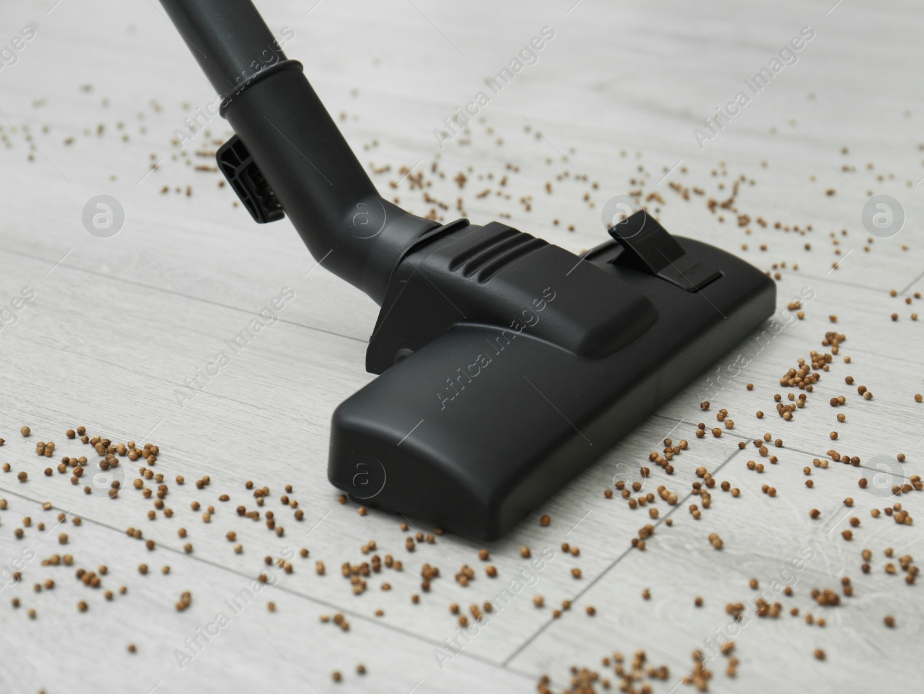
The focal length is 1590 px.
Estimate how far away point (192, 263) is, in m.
0.875
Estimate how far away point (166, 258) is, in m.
0.880
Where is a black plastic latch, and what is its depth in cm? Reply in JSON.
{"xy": [659, 253], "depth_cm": 74.8}
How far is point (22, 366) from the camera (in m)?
0.756
